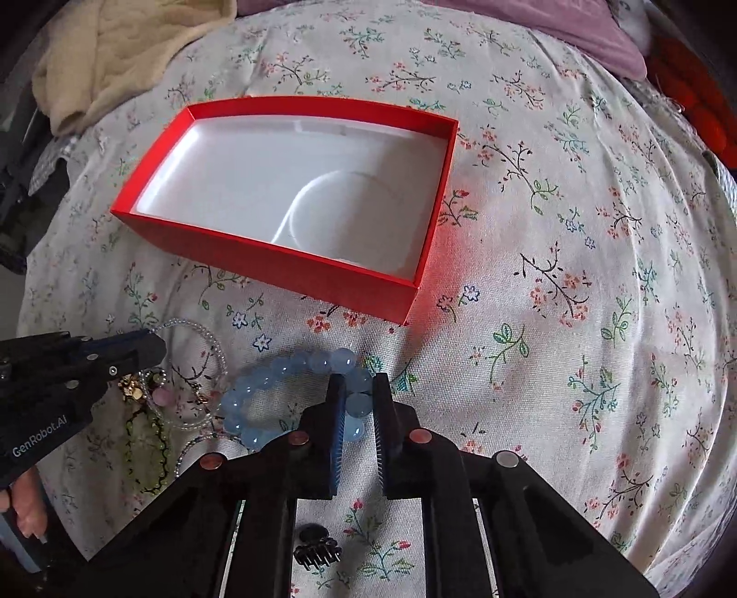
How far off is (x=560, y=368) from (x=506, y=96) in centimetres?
22.9

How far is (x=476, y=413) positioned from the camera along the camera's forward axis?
121 millimetres

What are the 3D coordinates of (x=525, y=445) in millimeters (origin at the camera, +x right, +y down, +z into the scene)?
(83, 68, 113)

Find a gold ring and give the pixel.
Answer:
(131, 389)

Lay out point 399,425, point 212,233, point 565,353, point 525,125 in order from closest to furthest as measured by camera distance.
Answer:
1. point 399,425
2. point 212,233
3. point 565,353
4. point 525,125

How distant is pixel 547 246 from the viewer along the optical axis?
0.143 metres

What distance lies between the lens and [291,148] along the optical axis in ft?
0.435

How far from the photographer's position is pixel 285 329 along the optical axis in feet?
0.472

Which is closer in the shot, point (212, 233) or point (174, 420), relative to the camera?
point (212, 233)

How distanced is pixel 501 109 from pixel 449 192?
11.4 cm

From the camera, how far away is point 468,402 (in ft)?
0.405

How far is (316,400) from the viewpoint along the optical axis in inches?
5.25

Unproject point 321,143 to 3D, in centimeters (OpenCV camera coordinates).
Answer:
(-2.1, -8.9, 13.1)

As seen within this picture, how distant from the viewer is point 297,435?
2.91 inches

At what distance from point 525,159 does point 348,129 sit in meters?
0.129

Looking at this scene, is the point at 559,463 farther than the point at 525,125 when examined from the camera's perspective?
No

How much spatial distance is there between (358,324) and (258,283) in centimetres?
6.2

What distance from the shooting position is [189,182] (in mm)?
134
